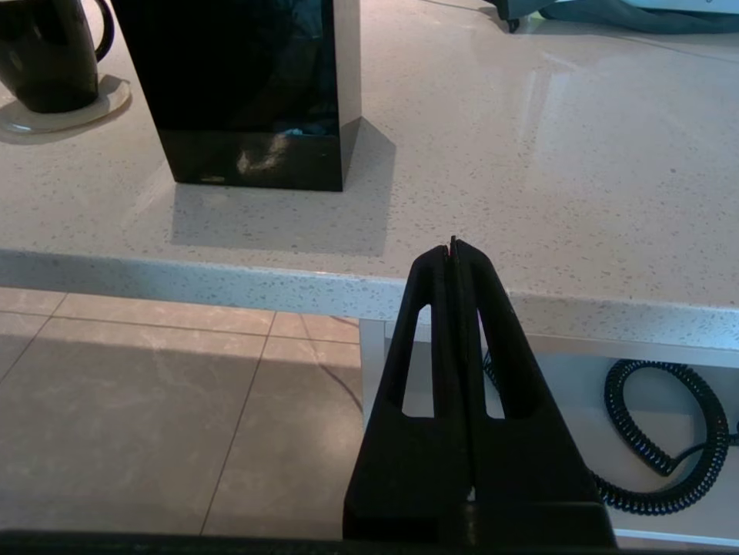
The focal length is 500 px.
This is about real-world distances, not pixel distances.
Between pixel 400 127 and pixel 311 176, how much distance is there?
0.12 metres

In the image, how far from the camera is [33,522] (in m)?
1.07

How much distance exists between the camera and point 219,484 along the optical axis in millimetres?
1108

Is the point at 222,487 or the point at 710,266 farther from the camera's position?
the point at 222,487

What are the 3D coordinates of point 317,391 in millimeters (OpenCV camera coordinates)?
(-128, 283, 1244)

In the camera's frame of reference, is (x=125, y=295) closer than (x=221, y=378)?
Yes

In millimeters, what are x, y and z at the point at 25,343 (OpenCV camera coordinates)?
(-899, 173, 1362)

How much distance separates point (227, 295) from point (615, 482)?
0.55 meters

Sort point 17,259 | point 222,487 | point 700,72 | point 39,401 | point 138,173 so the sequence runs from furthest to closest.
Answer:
point 39,401, point 222,487, point 700,72, point 138,173, point 17,259

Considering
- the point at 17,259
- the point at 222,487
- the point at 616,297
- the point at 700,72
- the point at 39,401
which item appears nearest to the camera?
the point at 616,297

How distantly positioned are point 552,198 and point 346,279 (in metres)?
0.18

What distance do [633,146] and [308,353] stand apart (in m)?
1.02

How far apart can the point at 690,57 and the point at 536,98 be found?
25.3cm

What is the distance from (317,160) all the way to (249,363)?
1029 mm

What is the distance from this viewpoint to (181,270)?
0.33m

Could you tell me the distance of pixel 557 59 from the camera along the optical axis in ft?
1.82

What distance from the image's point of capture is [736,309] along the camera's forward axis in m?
0.29

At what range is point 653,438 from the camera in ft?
2.14

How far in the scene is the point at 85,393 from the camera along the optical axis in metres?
1.26

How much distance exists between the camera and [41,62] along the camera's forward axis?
428 mm

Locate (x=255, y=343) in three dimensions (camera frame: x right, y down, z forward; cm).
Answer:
(-30.2, 17.6, 134.2)

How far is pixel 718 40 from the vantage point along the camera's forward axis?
2.027ft
